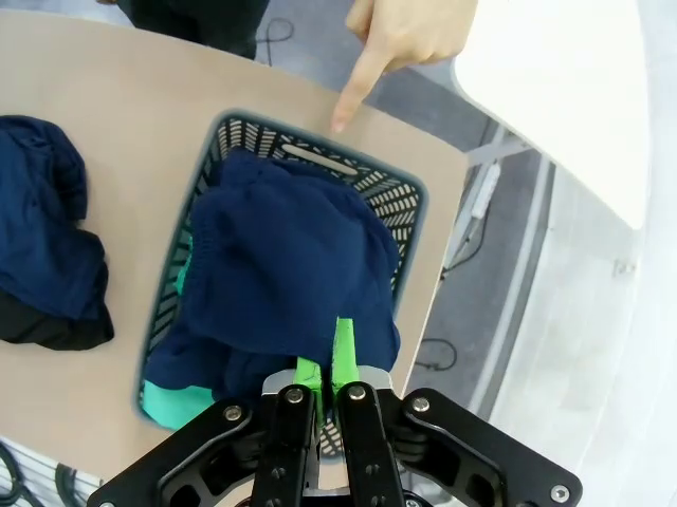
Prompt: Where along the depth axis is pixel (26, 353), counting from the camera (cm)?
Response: 36.6 cm

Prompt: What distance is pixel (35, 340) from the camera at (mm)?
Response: 350 mm

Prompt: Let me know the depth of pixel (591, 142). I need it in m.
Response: 0.627 m

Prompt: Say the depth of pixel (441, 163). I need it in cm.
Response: 51.9 cm

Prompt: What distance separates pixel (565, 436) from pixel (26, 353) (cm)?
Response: 150.7 cm

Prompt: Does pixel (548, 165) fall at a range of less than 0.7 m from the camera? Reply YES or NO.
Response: NO

